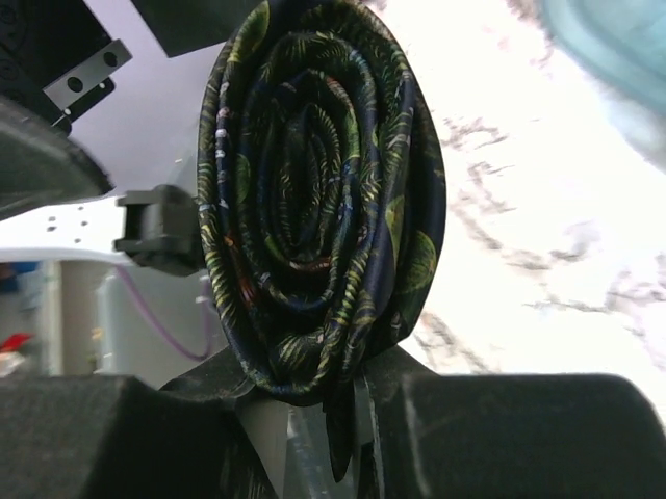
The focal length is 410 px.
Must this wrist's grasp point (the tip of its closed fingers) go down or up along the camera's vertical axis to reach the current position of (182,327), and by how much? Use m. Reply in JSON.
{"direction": "down", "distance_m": 0.097}

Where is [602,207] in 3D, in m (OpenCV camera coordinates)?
(0.166, -0.028, 0.252)

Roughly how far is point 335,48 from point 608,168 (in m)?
0.232

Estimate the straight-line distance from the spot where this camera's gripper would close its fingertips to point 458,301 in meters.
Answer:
0.191

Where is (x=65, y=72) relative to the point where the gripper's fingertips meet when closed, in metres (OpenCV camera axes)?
(-0.109, -0.096, 0.023)

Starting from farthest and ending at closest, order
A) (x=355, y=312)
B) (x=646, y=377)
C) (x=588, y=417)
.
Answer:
(x=646, y=377) > (x=355, y=312) > (x=588, y=417)

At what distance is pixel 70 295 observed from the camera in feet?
7.085

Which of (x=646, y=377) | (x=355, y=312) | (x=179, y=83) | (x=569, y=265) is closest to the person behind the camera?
(x=355, y=312)

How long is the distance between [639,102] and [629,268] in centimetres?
10.2

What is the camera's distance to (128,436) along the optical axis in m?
0.039

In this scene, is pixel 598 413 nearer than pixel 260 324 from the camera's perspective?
Yes

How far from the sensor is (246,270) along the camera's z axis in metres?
0.089

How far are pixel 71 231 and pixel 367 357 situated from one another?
0.416m

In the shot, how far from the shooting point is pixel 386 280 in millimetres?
82

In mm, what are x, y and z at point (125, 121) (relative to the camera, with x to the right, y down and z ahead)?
(-333, -207, 641)

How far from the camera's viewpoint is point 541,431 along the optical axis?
1.21 inches

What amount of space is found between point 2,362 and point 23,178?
215.1cm

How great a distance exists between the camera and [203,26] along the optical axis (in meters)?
0.160

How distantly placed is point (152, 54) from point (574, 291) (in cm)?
60.6

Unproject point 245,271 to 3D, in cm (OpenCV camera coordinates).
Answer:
(-2.0, 0.4, 8.8)

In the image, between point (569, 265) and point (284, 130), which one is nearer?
point (284, 130)

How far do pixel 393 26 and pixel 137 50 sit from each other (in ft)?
1.242

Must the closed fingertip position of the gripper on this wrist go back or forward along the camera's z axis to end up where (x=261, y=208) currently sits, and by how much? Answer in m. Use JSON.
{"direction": "back", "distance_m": 0.055}

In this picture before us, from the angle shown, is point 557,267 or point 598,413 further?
point 557,267

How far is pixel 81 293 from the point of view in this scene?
221.2 cm

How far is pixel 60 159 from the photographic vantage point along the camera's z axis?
89mm

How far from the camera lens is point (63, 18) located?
0.550 feet
